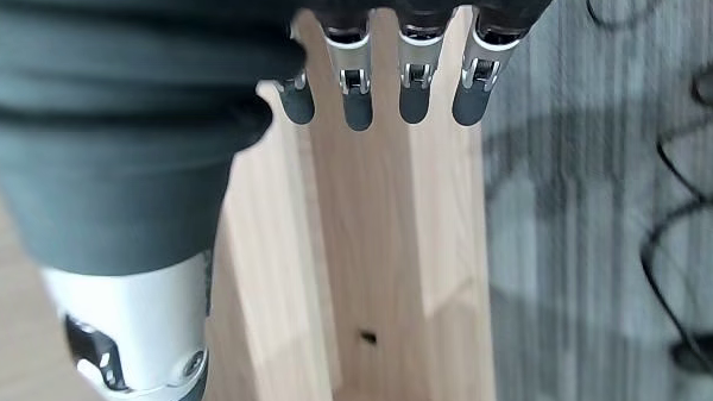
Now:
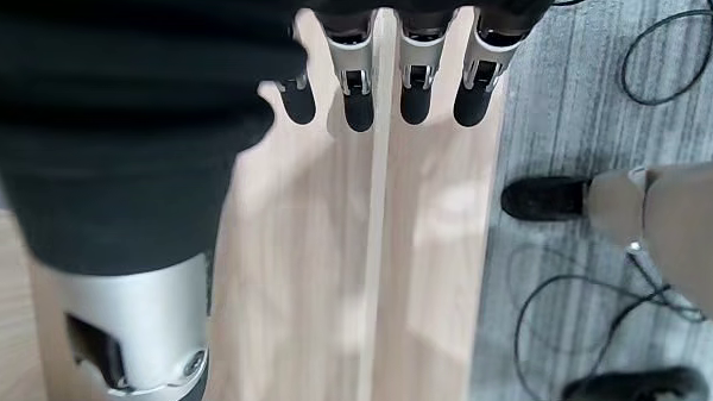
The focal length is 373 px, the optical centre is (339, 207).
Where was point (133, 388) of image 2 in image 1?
on the gripper
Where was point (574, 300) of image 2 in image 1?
[572, 237]
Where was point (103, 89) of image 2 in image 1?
on the gripper
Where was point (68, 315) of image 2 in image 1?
on the gripper
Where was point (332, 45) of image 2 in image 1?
on the gripper
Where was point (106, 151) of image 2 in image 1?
on the gripper
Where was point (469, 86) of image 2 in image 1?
on the gripper
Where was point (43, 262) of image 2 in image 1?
on the gripper
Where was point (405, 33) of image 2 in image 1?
on the gripper
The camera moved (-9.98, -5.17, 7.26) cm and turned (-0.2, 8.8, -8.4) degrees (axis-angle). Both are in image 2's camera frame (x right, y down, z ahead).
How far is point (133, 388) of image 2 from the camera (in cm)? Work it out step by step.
Match in image 1: it moves with the camera, so can't triangulate
Depth ~ 7.1 cm
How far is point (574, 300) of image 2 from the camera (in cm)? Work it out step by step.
Match in image 1: (572, 237)
Lens distortion: small
Without the rotation = (572, 237) rotated by (0.2, -8.8, 8.4) degrees = (493, 261)
Disparity in x = 493 - 574 = -81 px
Pixels from centre = 493 - 339 = 154 px
Depth = (focal length * move right - pixels from centre * move ahead) / disparity = (373 * (-9.98) - 154 * 7.26) / (-81) = (-3722.54 - 1118.04) / (-81) = -4840.58 / (-81) = 59.8 cm
